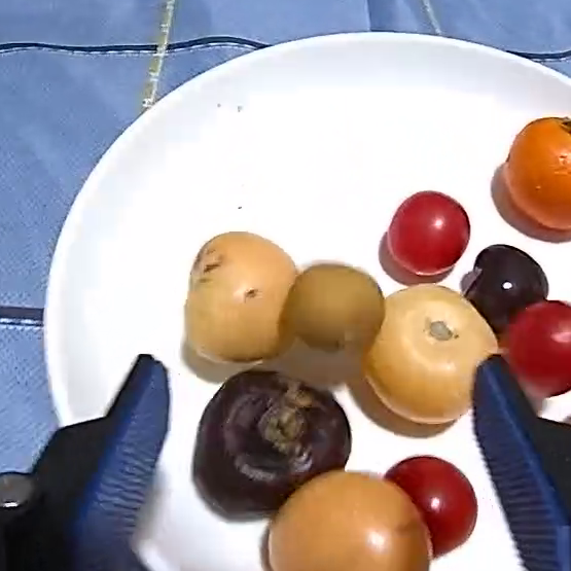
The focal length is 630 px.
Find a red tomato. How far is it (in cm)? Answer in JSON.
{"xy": [433, 484], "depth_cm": 15.4}
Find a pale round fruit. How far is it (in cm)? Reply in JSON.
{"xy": [239, 274], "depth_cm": 18.2}
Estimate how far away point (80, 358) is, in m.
0.176
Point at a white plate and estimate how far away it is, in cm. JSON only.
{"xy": [302, 144], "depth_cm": 26.7}
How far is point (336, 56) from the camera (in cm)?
27.4
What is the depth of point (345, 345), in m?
0.171
